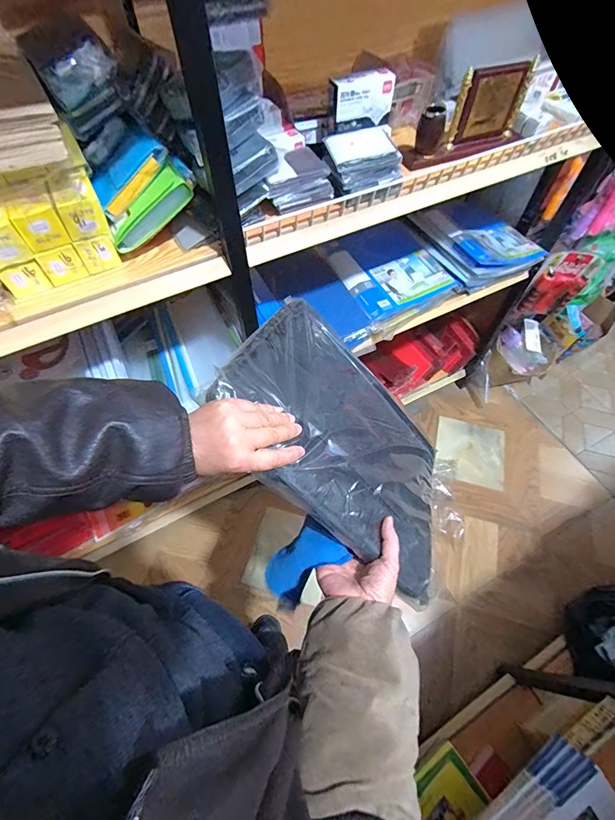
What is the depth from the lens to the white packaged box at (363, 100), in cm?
64.4
